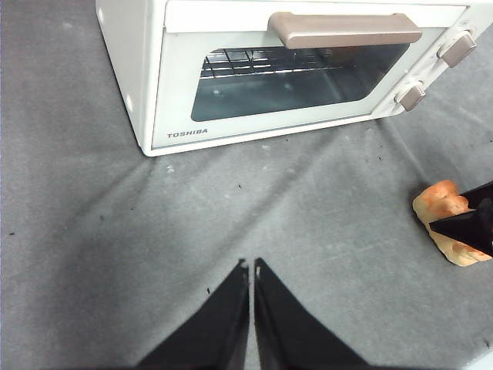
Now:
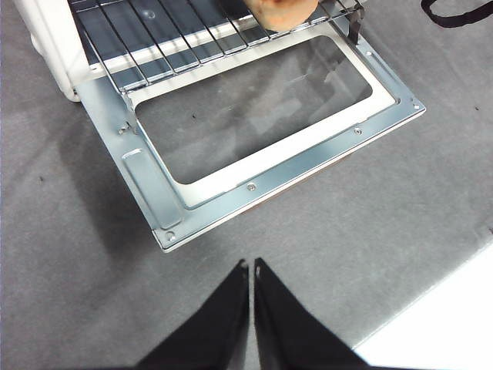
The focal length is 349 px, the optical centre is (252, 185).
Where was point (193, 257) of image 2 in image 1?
hidden
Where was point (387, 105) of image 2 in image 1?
hidden
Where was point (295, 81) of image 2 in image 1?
[329, 171]
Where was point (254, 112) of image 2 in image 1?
[291, 191]
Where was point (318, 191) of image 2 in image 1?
[338, 275]
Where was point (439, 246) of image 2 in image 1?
[439, 348]
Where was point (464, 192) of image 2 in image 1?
[464, 301]
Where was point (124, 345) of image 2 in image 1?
out of view
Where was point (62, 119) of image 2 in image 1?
[128, 167]
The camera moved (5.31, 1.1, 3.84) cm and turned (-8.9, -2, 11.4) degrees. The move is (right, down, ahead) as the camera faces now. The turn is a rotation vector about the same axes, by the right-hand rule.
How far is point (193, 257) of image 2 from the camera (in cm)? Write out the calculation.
Same point in image 1: hidden, so can't triangulate
Estimated depth: about 29.7 cm
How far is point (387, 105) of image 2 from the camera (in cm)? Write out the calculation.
Same point in image 1: hidden, so can't triangulate
Estimated depth: about 35.1 cm
